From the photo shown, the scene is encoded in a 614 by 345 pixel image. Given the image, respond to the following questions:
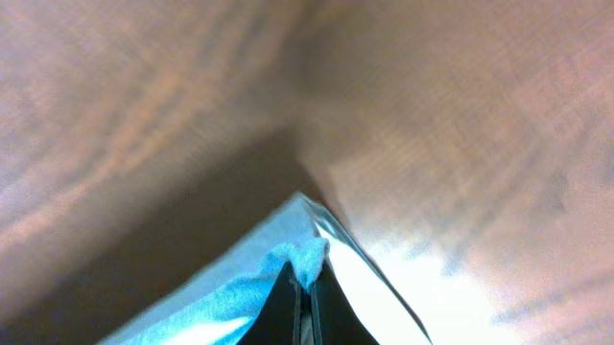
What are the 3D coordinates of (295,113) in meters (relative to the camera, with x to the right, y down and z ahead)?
(-0.006, -0.037, 0.201)

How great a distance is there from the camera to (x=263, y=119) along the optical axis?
204 millimetres

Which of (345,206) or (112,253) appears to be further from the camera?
(112,253)

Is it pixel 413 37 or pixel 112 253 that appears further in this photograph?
pixel 112 253

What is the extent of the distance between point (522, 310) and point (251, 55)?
23.4 cm

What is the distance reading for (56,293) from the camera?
23.1 cm

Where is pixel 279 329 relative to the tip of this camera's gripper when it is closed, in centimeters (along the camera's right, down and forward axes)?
(-0.4, -0.5, -3.7)

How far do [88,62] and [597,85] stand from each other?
1.061ft

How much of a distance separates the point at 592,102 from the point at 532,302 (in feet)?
0.41

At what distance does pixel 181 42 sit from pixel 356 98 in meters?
0.12

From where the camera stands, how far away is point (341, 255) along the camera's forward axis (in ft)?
0.66

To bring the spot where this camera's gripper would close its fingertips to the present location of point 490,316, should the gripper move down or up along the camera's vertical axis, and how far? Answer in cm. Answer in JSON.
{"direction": "down", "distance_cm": 5.6}

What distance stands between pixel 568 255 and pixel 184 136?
0.828 ft

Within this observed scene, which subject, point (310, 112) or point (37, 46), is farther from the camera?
point (37, 46)

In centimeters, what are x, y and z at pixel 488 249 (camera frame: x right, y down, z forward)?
(11.4, 4.8, 19.1)

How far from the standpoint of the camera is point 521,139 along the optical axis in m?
0.18

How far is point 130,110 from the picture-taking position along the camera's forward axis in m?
0.21

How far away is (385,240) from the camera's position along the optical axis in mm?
198

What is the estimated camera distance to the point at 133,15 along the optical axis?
210 millimetres

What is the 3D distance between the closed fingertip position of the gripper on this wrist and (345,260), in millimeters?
111

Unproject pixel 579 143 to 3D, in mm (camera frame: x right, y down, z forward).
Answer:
(162, -16, 181)

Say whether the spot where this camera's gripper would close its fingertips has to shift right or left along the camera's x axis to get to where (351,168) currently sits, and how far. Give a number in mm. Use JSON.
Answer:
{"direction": "right", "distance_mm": 30}

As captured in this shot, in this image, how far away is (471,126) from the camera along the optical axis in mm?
188

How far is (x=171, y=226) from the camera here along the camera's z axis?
8.52 inches

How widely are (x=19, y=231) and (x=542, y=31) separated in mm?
378
